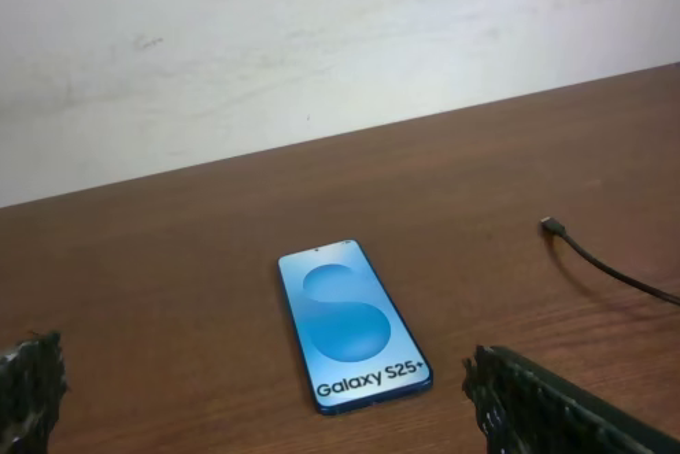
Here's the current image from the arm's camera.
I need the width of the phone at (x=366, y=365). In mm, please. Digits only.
73

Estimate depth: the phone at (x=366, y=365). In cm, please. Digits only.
28.5

